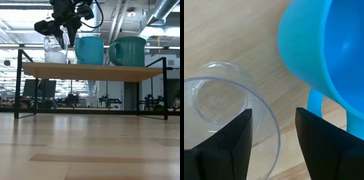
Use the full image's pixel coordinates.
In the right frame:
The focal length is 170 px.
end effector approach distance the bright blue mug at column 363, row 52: 0.05 m
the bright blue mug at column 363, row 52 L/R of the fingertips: right
